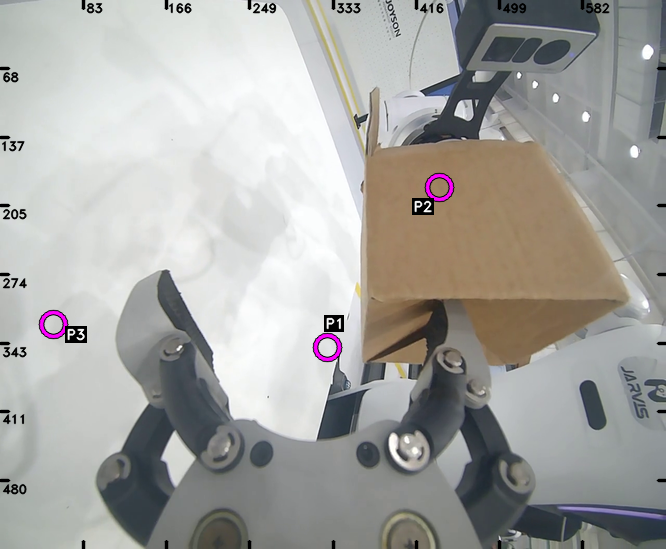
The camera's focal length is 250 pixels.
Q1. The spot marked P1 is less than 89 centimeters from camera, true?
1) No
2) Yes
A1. 2

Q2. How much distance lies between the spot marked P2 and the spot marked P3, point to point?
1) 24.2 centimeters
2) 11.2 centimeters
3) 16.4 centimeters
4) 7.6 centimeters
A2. 1

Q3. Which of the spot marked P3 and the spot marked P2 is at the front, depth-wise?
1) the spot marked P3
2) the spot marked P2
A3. 2

